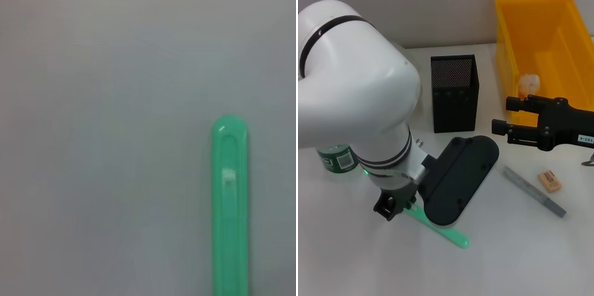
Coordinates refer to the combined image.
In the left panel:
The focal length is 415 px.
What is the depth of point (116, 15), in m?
0.190
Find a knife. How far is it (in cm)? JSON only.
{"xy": [230, 218], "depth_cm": 18.0}
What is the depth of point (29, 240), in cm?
20.7
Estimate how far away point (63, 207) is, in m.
0.203
